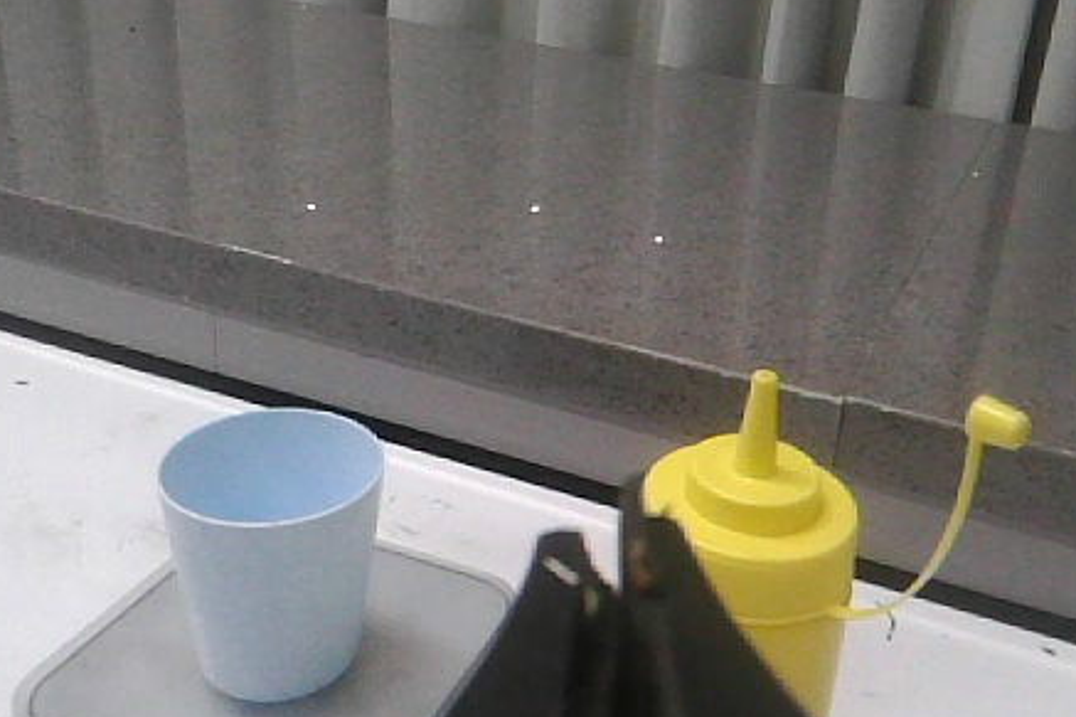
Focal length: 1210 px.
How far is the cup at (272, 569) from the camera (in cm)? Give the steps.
Actual size ≈ 10.1 cm
Endpoints: (272, 410), (272, 700)
Size in pixels = 700 − 410 = 290 px
Distance from the camera = focal length × actual size / size in pixels = 1210 × 10.1 / 290 = 42.1 cm
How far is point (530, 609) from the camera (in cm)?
9.5
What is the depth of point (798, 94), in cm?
114.2
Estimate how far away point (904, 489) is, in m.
0.563
